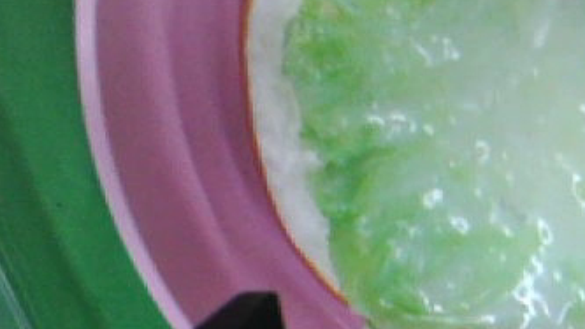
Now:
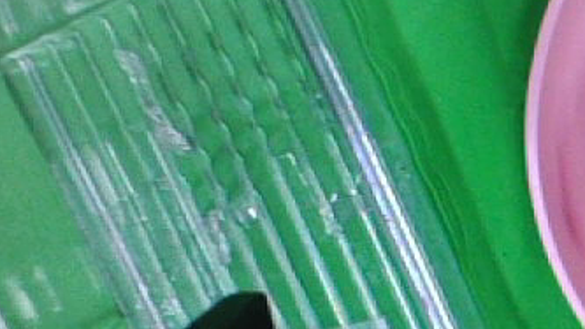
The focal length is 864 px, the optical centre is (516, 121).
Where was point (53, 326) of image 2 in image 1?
out of view
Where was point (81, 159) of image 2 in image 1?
out of view
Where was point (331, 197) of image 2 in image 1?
out of view
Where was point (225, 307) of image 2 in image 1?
on the gripper
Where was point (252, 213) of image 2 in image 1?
out of view
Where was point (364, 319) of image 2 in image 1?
out of view
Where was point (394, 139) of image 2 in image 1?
out of view
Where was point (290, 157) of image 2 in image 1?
out of view
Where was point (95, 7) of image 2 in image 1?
out of view
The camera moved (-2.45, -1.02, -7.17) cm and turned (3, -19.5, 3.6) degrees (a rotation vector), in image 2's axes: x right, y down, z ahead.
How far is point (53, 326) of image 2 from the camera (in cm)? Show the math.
Same point in image 1: out of view, so can't triangulate
Depth by eye ≈ 31.4 cm
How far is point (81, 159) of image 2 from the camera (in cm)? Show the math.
Same point in image 1: out of view, so can't triangulate
Depth by eye ≈ 29.8 cm
